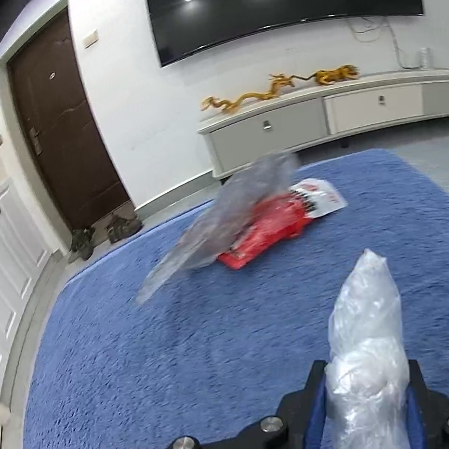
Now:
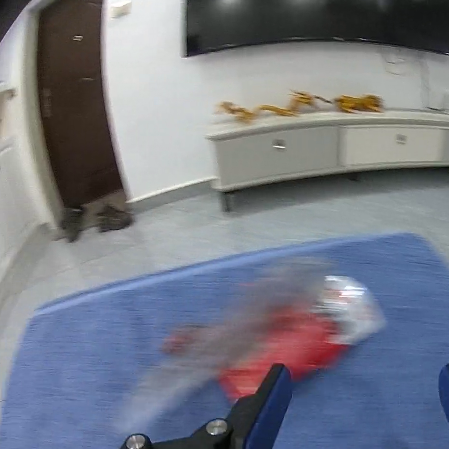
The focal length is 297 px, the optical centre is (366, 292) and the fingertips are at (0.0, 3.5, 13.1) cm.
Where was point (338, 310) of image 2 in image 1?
[312, 195]
